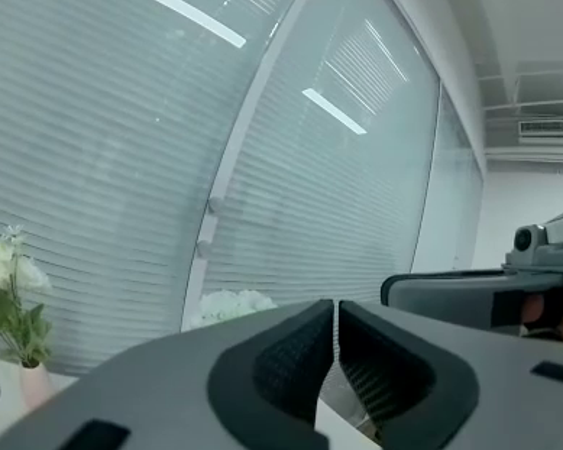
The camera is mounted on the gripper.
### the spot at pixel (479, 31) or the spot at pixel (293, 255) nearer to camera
the spot at pixel (293, 255)

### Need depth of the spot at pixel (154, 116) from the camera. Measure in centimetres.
38.8 cm

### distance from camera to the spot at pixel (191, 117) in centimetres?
42.7 cm

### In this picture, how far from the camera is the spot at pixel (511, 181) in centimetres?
200.9 cm

